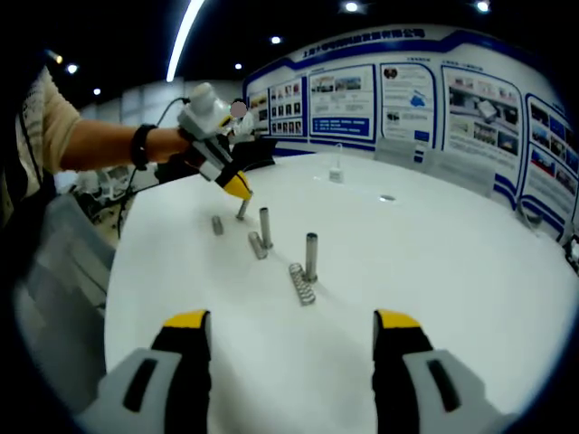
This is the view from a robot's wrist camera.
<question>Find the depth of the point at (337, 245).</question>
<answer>The distance from the camera to the point at (337, 245) is 0.27 m.</answer>
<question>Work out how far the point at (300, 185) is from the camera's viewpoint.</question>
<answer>Relative to the camera, the point at (300, 185) sits at a depth of 0.52 m.</answer>
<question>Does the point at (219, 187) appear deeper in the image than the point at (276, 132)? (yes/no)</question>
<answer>No.</answer>
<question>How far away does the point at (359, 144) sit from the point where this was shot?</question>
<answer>The distance from the camera to the point at (359, 144) is 2.19 m.</answer>
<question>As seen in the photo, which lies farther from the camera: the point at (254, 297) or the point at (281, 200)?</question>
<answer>Of the point at (254, 297) and the point at (281, 200), the one with the larger depth is the point at (281, 200).</answer>
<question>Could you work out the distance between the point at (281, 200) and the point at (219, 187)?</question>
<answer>The point at (219, 187) lies at a distance from the point at (281, 200) of about 0.23 m.</answer>
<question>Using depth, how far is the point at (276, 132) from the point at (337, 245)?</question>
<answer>As the crow flies, the point at (276, 132) to the point at (337, 245) is 3.67 m.</answer>
